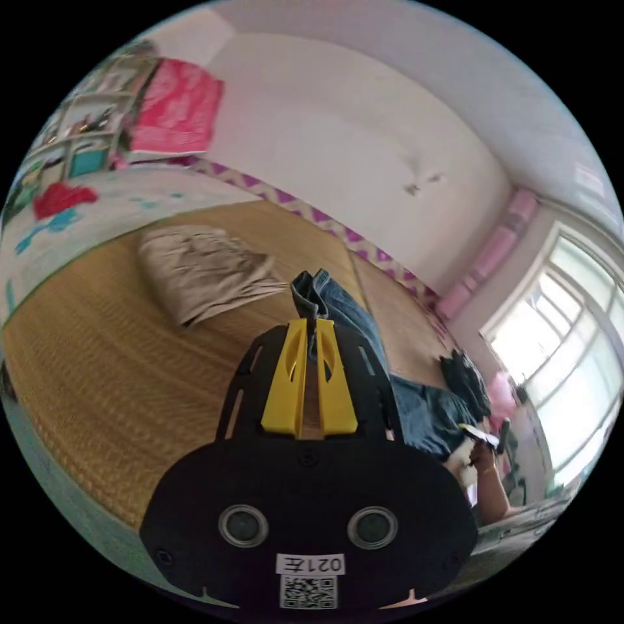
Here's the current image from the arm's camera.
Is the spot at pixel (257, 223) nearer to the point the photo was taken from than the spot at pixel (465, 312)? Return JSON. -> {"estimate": true}
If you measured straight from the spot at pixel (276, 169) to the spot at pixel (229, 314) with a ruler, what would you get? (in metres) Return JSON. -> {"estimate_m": 2.36}
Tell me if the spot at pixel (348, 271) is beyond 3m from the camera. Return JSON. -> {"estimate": false}
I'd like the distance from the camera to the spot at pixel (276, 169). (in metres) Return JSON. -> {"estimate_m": 1.89}
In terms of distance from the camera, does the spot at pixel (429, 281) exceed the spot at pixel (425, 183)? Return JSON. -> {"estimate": true}
